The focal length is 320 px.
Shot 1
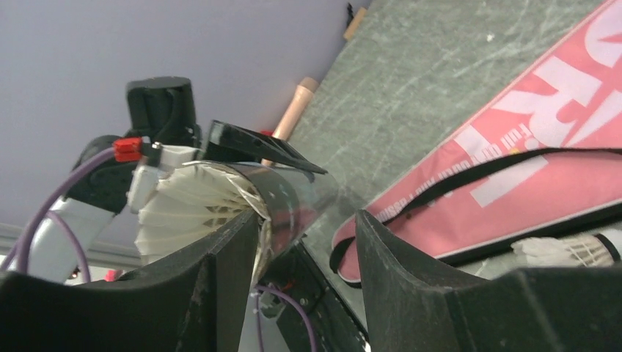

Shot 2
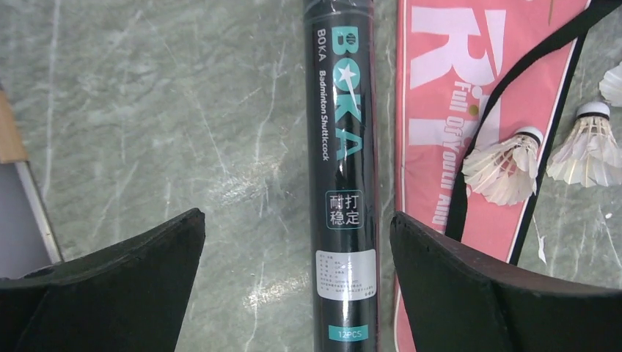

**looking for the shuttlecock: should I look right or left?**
Right.

